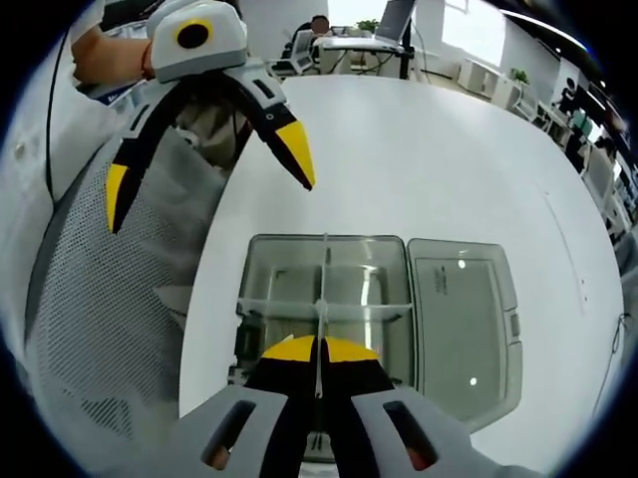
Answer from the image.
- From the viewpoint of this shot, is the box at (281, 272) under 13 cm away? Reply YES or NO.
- NO
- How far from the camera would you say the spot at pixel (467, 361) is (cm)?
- approx. 11.5 cm
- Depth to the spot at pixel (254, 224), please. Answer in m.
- approx. 0.223 m
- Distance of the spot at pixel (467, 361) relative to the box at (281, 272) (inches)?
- approx. 7.1 in
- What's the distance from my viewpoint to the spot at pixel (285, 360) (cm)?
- approx. 7.9 cm
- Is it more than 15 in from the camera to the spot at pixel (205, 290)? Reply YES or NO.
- NO
